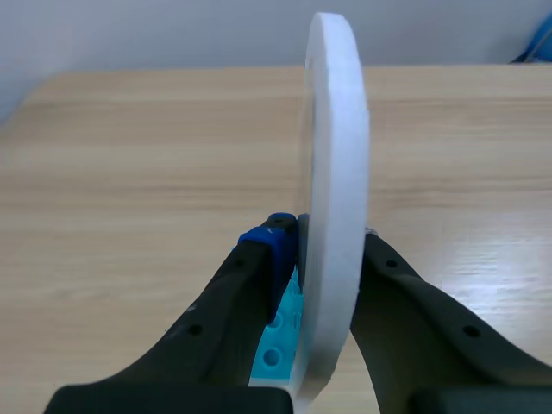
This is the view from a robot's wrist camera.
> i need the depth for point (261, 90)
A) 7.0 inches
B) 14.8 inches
B
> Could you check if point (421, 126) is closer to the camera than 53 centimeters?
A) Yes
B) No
A
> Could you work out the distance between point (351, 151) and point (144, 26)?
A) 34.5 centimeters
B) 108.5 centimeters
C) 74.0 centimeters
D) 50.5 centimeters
D
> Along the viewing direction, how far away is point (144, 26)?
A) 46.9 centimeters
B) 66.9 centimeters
A
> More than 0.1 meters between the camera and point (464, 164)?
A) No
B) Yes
B
